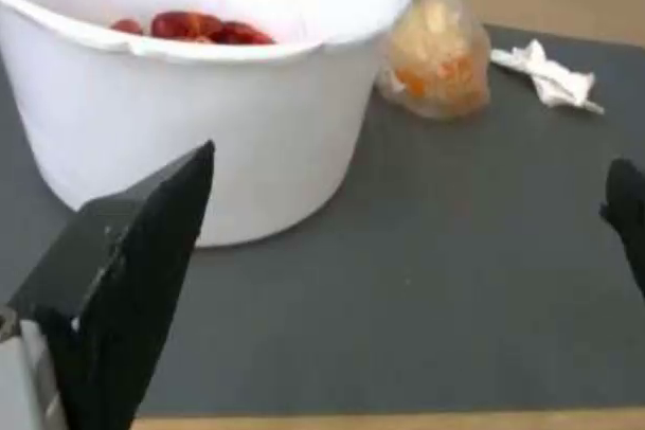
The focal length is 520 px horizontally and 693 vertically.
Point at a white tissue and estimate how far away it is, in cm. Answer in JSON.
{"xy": [558, 85], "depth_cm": 44.5}
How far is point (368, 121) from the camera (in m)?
0.378
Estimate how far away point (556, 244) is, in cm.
31.5
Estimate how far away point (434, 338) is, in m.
0.250
